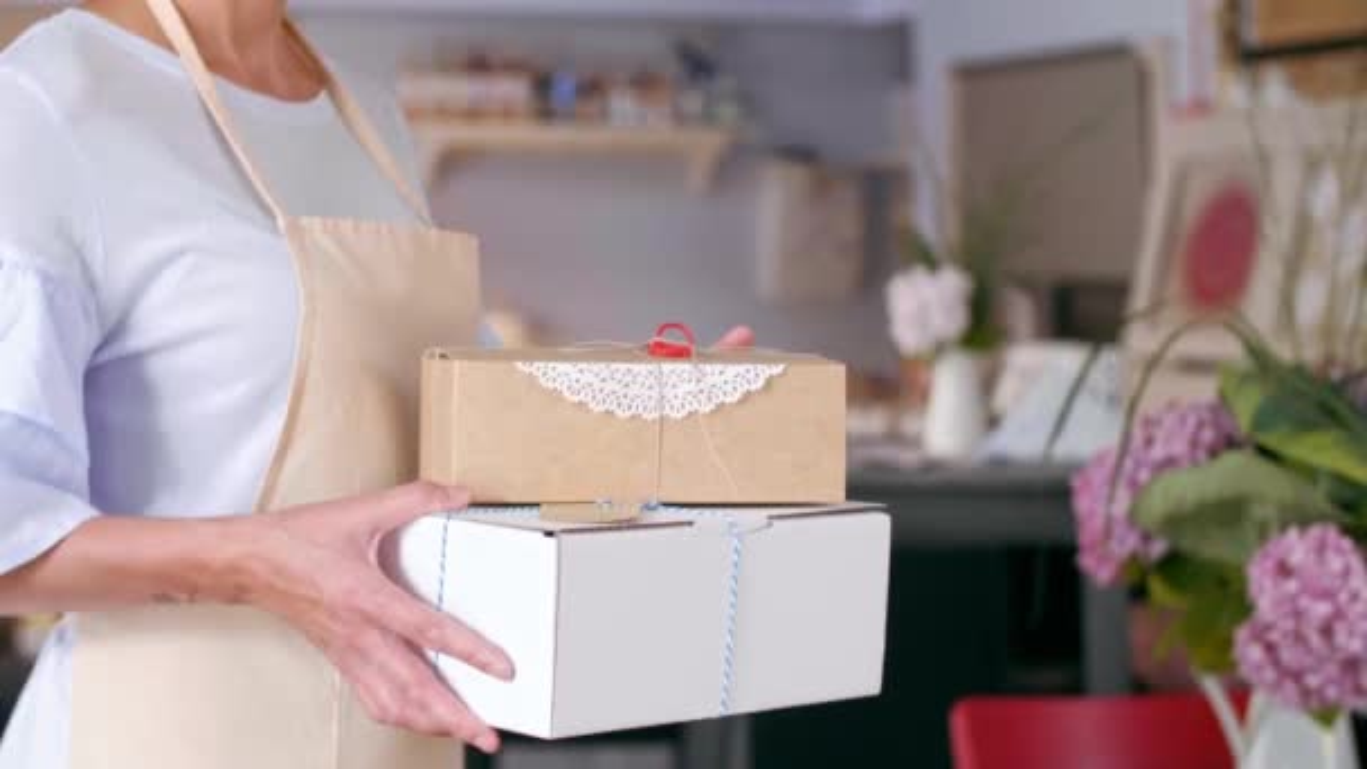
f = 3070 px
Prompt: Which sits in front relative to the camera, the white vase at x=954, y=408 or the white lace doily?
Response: white lace doily

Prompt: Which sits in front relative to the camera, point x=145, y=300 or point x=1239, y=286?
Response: point x=145, y=300

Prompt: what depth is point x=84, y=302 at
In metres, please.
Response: 1.72

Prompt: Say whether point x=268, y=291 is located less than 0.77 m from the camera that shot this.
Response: no

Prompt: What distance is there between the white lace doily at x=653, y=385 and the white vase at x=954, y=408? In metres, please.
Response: 2.79

